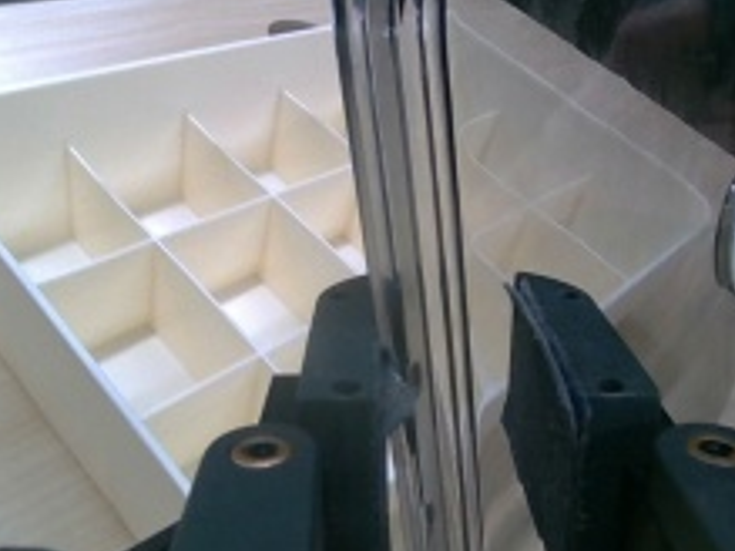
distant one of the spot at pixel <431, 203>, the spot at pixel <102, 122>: the spot at pixel <102, 122>
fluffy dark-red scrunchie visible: no
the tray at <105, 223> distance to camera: 296mm
